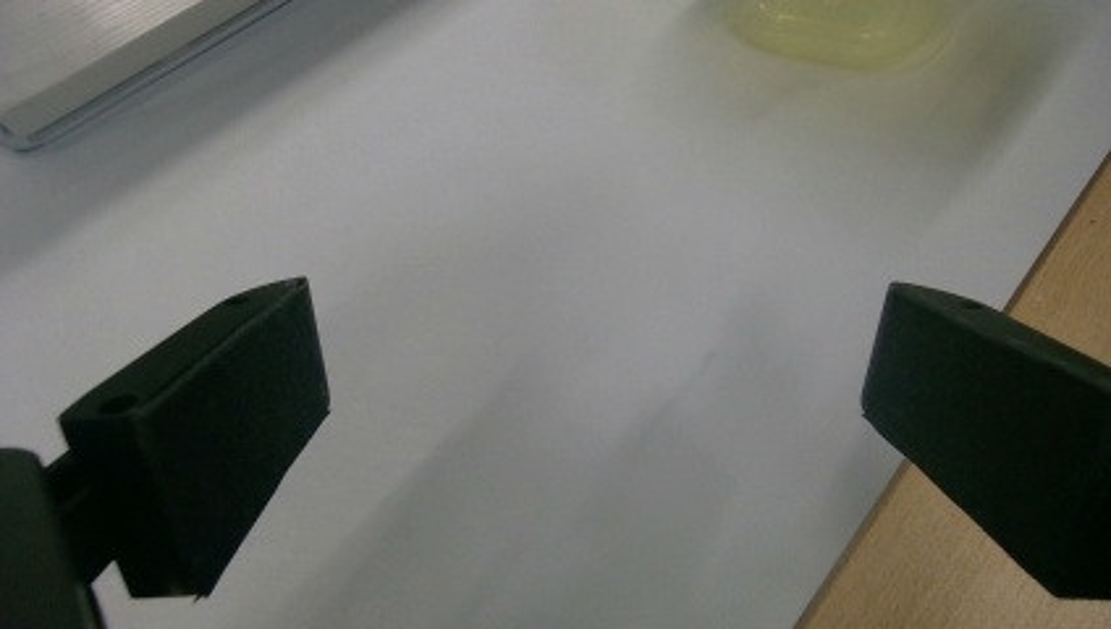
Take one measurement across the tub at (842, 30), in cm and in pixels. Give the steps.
Actual span ≈ 6.8 cm
Opposite edges: (740, 36), (949, 36)
Span in pixels = 949 - 740 = 209 px
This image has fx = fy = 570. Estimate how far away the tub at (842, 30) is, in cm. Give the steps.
Depth = focal length × actual span / span in pixels = 570 × 6.8 / 209 = 18.5 cm
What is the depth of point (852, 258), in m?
0.147
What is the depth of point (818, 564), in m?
0.113
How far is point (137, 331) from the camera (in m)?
0.149
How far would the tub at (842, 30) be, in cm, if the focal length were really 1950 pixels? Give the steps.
Depth = focal length × actual span / span in pixels = 1950 × 6.8 / 209 = 63.4 cm
